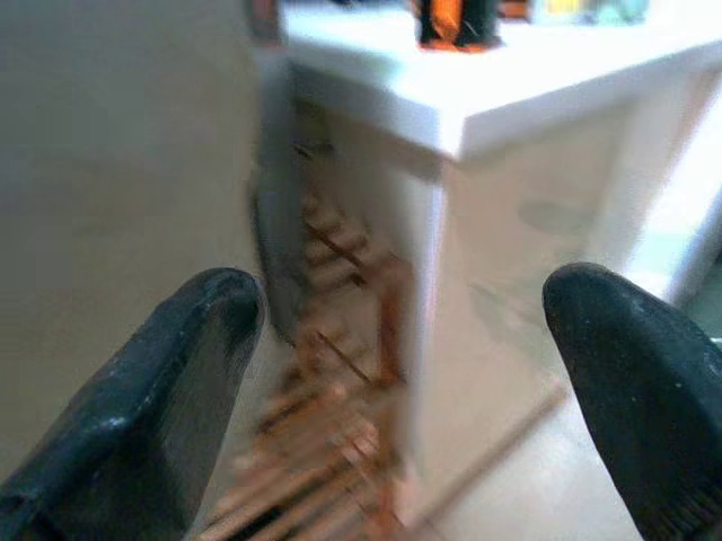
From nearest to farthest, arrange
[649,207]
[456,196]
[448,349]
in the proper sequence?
1. [456,196]
2. [448,349]
3. [649,207]

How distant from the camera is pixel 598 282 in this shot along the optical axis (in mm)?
84

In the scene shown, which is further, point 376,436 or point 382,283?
point 376,436

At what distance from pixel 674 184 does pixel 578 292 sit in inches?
32.95

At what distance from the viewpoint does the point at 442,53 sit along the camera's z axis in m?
0.482

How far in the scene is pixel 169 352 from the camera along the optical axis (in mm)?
65

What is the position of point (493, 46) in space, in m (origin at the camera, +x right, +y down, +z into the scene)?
(0.135, -0.235, 0.481)

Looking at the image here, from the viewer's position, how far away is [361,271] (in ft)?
1.566

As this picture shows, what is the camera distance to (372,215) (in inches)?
18.33

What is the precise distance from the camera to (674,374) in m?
0.063

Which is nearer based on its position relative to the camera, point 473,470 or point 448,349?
point 448,349

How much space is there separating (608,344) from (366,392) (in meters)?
0.532

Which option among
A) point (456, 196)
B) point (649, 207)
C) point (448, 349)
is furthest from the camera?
point (649, 207)

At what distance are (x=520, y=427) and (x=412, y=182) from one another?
706 mm

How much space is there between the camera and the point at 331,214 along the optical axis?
1.711 feet

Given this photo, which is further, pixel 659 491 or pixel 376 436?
pixel 376 436

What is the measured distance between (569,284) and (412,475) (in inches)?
27.03

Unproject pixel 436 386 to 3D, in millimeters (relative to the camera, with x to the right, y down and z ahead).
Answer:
(88, 144, 567)

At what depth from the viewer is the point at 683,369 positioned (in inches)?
2.46

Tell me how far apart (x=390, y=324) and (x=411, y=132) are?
236mm

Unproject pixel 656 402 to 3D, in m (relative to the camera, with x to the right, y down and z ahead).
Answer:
(0.042, 0.019, 0.066)

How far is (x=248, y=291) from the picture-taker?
9.0cm
